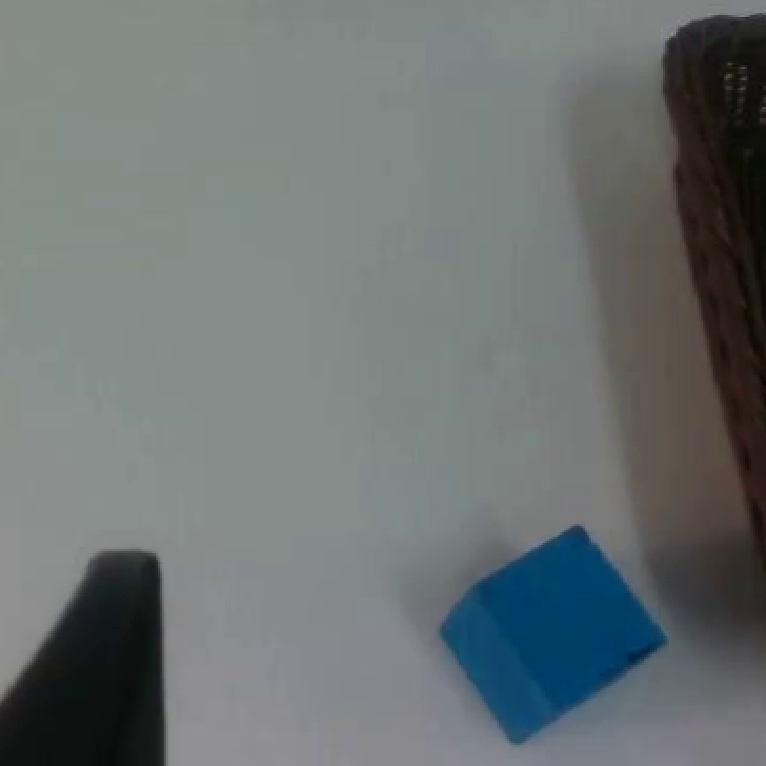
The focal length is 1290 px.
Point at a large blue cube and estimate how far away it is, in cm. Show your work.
Position in the image: (552, 630)
Endpoints: (472, 681), (624, 580)
Size in pixels = sqrt((624 - 472)^2 + (681 - 580)^2) = 182 px
Actual size ≈ 6.7 cm
Depth = focal length * actual size / size in pixels = 1290 * 6.7 / 182 = 47.5 cm
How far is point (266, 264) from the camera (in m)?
0.57
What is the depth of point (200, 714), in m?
0.46
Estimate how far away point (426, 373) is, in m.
0.55
